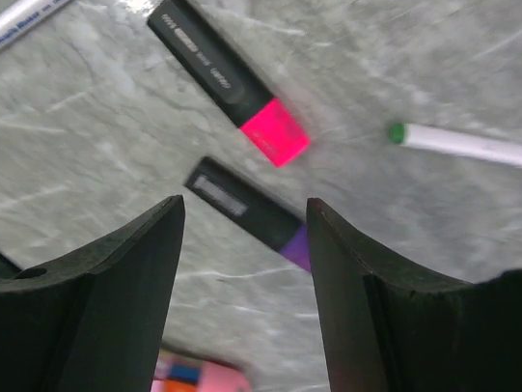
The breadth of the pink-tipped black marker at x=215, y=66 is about 0.025m.
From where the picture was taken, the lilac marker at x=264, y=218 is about 0.228m away.
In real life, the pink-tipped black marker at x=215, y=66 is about 0.105m long.
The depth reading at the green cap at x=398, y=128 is 0.208m.
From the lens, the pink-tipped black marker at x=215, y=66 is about 0.194m away.
